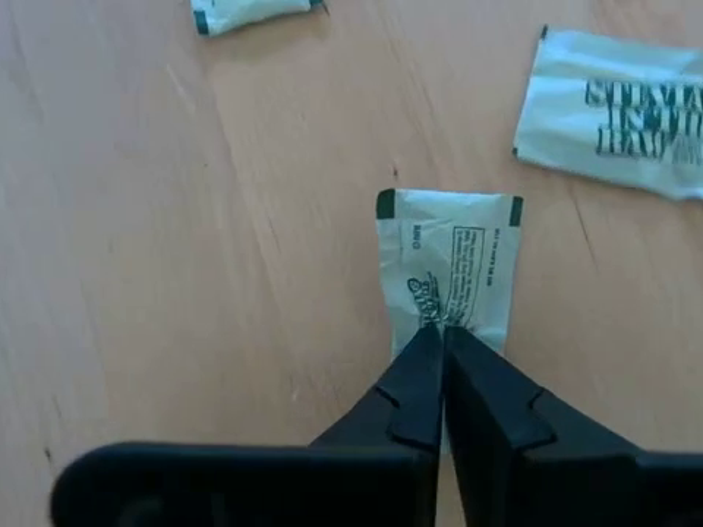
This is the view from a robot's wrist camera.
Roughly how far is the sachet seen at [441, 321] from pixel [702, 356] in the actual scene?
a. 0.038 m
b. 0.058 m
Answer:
b.
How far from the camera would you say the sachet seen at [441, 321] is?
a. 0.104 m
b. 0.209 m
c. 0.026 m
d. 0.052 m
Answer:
a.
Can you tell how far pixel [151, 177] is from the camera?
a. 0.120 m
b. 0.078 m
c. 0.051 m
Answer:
a.
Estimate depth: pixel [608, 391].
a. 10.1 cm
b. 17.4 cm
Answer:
a.
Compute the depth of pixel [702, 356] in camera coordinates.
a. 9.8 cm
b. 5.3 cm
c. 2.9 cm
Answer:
a.
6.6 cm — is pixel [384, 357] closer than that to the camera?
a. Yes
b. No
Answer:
b.
